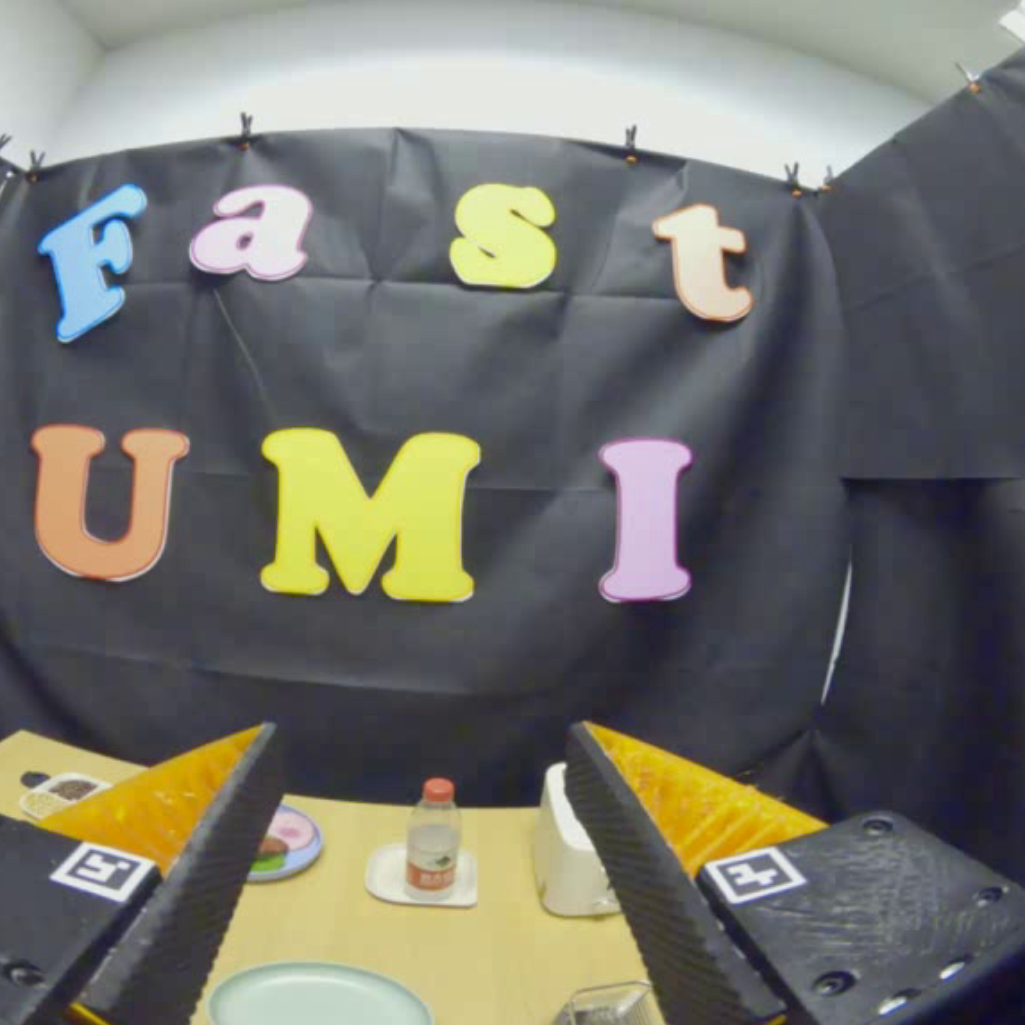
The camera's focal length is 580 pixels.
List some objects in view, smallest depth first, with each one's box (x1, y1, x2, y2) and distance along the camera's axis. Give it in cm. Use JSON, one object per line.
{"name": "white appliance", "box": [533, 762, 619, 916], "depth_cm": 45.5}
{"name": "plastic bottle", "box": [406, 776, 460, 893], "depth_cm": 50.7}
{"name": "white square tray", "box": [365, 843, 478, 907], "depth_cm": 57.1}
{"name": "colorful round plate", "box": [249, 805, 324, 882], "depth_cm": 62.4}
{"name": "orange letter", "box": [30, 424, 190, 581], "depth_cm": 91.2}
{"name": "purple letter", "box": [599, 438, 692, 603], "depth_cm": 92.6}
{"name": "yellow letter", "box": [259, 428, 481, 603], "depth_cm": 93.3}
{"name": "blue letter", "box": [38, 184, 147, 343], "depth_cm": 94.2}
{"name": "purple letter", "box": [190, 184, 313, 281], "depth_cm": 94.9}
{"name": "orange letter", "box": [653, 204, 751, 322], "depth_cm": 95.5}
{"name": "yellow letter", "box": [451, 184, 555, 288], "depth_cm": 95.9}

